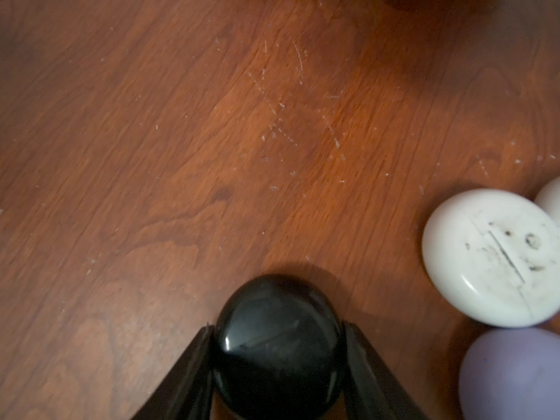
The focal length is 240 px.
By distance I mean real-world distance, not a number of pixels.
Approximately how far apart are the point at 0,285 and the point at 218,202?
102mm

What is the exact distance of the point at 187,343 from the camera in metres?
0.099

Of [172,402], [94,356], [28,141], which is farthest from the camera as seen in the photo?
[28,141]

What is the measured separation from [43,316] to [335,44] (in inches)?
7.57

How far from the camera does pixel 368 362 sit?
75mm

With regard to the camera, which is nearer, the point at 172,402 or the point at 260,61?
the point at 172,402

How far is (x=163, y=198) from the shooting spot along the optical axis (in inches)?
4.52

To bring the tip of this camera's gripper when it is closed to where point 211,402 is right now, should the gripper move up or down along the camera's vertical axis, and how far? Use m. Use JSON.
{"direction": "down", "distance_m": 0.021}

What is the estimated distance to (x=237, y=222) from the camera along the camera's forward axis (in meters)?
0.112

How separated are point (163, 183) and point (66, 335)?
72mm

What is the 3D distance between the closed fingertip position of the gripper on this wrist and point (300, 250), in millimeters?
35

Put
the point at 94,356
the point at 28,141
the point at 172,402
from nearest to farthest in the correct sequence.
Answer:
the point at 172,402, the point at 94,356, the point at 28,141

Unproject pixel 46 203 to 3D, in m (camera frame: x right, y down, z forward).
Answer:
(-0.114, -0.003, 0.114)

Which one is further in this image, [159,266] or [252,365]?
[159,266]

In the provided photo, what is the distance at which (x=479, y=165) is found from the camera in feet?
0.383

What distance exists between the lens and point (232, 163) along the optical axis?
0.389 ft

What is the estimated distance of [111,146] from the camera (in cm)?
12.1

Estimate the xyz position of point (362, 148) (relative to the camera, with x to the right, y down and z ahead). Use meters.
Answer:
(0.042, -0.030, 0.120)

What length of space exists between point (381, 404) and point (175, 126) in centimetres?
13.6

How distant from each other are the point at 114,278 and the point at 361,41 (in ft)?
0.569

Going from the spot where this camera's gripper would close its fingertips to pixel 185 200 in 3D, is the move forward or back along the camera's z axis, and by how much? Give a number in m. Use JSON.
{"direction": "forward", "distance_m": 0.019}

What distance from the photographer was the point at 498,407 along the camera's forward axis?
0.251 ft

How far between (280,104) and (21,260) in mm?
142

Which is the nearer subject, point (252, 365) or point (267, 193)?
point (252, 365)

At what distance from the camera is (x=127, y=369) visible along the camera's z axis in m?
0.098

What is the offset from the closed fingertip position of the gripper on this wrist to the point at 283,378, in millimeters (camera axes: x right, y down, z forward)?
(0, 2, -18)

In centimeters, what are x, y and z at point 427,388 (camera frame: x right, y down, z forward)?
(5.8, 6.5, 9.3)
